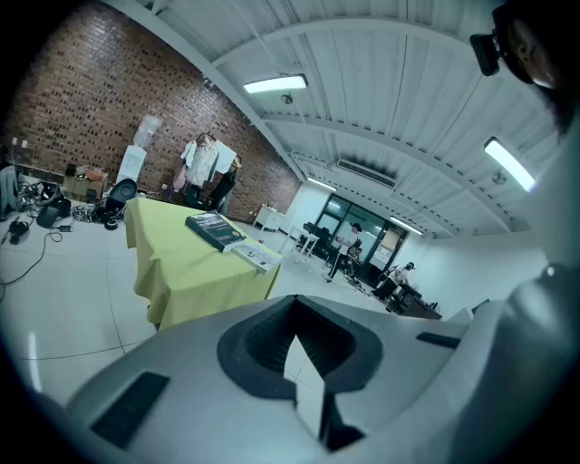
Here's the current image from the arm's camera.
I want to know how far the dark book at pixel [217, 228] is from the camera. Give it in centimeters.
Roughly 59.7 cm
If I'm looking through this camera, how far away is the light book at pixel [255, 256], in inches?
Roughly 24.7 in
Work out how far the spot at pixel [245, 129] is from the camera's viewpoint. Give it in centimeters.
Roughly 265.3 cm
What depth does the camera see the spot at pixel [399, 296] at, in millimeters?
Roughly 3747 mm
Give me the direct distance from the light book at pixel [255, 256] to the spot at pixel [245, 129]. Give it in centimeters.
Roughly 334.1 cm
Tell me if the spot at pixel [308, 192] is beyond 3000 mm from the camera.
Yes
